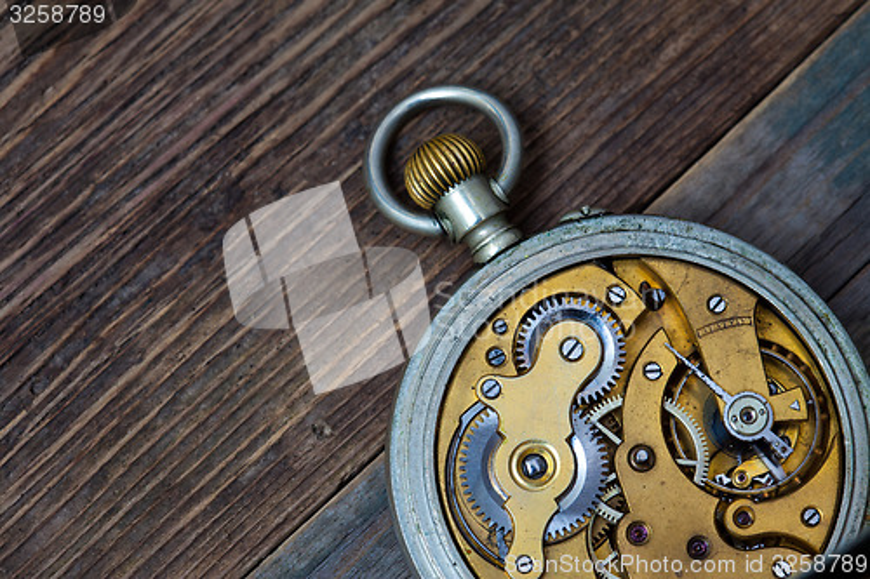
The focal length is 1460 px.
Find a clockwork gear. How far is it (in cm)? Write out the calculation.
Location: (493, 494)
Opposite edges: (458, 466), (602, 487)
Apparent span = sqrt((602 - 458)**2 + (487 - 466)**2) = 146 px
True span ~ 1.5 cm
Depth = focal length * true span / apparent span = 1460 * 1.5 / 146 = 15.0 cm
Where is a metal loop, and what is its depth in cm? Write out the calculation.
Location: (399, 122)
Opposite edges: (369, 192), (507, 110)
Apparent span = sqrt((507 - 369)**2 + (192 - 110)**2) = 161 px
True span ~ 1.7 cm
Depth = focal length * true span / apparent span = 1460 * 1.7 / 161 = 15.4 cm
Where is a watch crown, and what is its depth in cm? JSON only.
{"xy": [442, 167], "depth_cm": 15.5}
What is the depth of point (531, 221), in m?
0.166
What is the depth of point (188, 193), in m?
0.167
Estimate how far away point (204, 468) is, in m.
0.164
